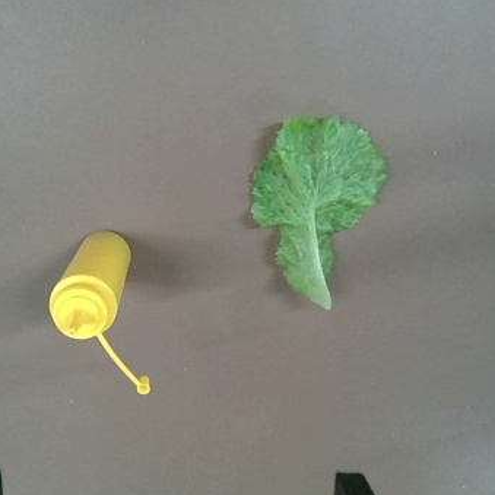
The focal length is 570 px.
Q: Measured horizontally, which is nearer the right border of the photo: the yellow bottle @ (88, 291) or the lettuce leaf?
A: the lettuce leaf
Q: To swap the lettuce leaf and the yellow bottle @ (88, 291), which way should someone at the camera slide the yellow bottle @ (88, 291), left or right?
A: right
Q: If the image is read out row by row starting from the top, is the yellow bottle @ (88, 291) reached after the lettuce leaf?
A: yes
